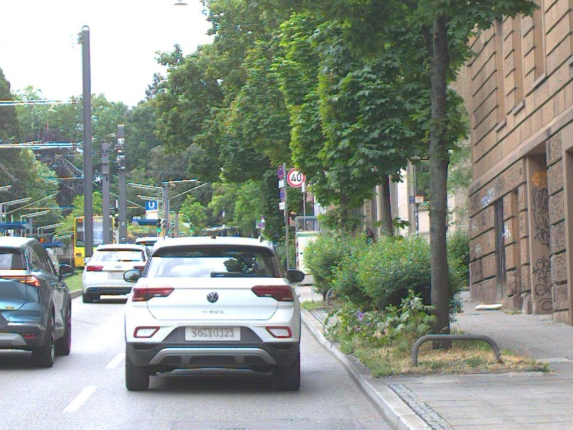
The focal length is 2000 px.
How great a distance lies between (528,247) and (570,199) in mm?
4807

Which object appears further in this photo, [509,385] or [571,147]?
[571,147]

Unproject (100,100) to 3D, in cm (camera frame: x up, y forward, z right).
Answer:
(415, 7323, -680)

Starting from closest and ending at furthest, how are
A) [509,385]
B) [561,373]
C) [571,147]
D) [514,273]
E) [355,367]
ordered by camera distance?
1. [509,385]
2. [561,373]
3. [355,367]
4. [571,147]
5. [514,273]

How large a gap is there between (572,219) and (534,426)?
15.7m

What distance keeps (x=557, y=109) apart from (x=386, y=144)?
6.96 metres

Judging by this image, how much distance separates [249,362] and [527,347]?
21.3 feet

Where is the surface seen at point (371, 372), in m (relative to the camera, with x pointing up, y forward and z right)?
(-1.69, 21.60, 0.92)

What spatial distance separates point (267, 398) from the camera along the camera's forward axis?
19.3 m

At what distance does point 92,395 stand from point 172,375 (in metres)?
0.85

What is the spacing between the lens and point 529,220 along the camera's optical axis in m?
35.2

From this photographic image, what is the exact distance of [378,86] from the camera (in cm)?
2689

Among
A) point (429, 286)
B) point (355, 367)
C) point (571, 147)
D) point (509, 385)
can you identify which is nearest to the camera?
point (509, 385)

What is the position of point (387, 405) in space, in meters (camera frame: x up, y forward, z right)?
(-1.75, 18.43, 0.93)

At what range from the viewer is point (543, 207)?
1321 inches

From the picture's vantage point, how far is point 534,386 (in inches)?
731

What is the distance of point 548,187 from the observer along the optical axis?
1310 inches

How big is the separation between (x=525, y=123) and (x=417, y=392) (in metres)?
18.7

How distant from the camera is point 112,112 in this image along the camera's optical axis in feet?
240

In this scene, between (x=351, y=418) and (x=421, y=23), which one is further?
(x=421, y=23)

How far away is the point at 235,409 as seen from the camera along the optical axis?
59.4 ft

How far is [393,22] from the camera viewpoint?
2315 cm
